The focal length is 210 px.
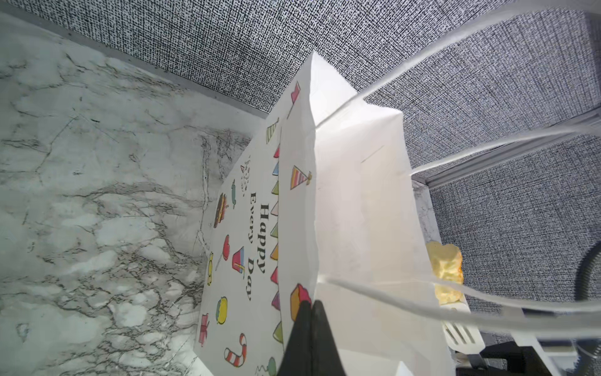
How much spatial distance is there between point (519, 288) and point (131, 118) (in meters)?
0.979

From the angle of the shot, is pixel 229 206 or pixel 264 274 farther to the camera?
pixel 229 206

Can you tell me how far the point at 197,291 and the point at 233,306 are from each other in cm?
16.7

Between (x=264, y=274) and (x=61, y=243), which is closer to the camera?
(x=264, y=274)

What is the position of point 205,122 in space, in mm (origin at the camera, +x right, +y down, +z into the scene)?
(-185, -116, 371)

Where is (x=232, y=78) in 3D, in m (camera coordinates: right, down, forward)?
(-0.150, -0.209, 0.408)

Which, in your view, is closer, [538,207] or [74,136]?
[74,136]

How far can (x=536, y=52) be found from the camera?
389mm

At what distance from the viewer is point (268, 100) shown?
45.9cm

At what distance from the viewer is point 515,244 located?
621 mm

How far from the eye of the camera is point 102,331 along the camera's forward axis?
0.229 meters

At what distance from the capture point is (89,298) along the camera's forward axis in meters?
0.232

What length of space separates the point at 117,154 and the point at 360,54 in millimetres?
417

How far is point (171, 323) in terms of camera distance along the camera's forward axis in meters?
0.263

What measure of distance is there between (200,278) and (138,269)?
0.241ft

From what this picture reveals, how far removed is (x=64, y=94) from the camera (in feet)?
0.896

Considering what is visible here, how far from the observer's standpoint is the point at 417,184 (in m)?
0.754
